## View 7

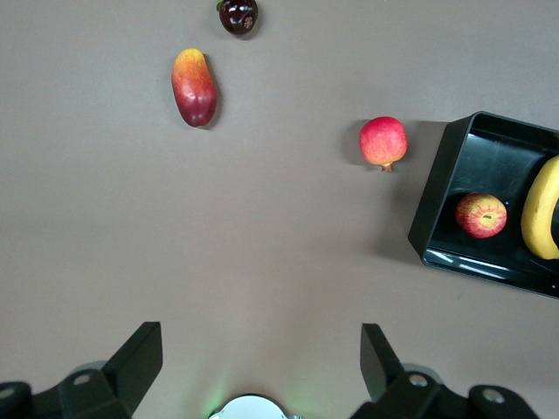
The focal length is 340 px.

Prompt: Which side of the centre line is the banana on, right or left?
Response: Right.

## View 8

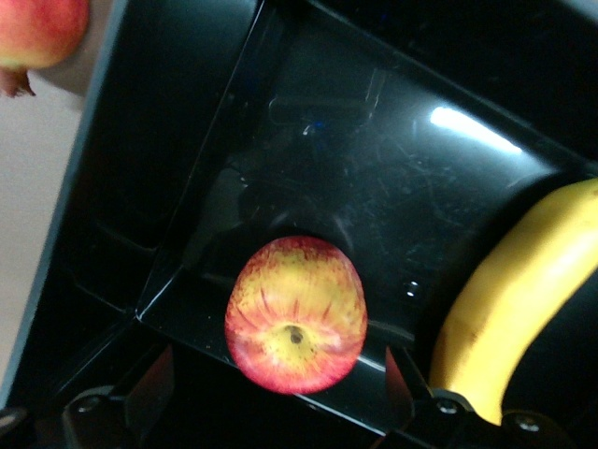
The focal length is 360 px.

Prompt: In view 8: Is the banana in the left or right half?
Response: Right.

